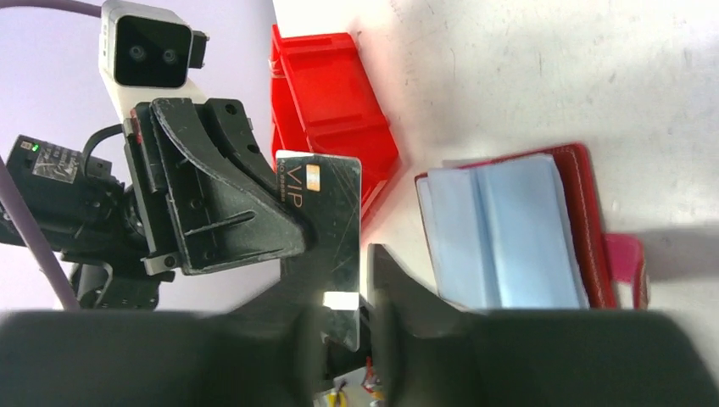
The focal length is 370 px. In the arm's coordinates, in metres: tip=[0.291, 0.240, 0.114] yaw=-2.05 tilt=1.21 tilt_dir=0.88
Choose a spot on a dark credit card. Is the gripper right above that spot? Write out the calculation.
Dark credit card: at (318, 178)
Where the gripper would land: (536, 195)
Offset right in the image ≈ -0.034 m
Offset up in the image ≈ 0.012 m
Image right, in the arm's axes = (cos(yaw), sin(yaw)) = (cos(-2.05), sin(-2.05)) = (-0.461, -0.887)
Image up, in the arm's axes = (-sin(yaw), cos(yaw)) = (0.887, -0.461)
Move = offset right * image right + offset up * image up = -0.034 * (-0.461, -0.887) + 0.012 * (0.887, -0.461) = (0.026, 0.025) m
Goal = tip + move = (0.291, 0.240) + (0.026, 0.025) = (0.317, 0.265) m
Distance to move = sqrt(0.026^2 + 0.025^2) = 0.036 m
Lined up (within 0.02 m)? 0.036 >= 0.02, so no
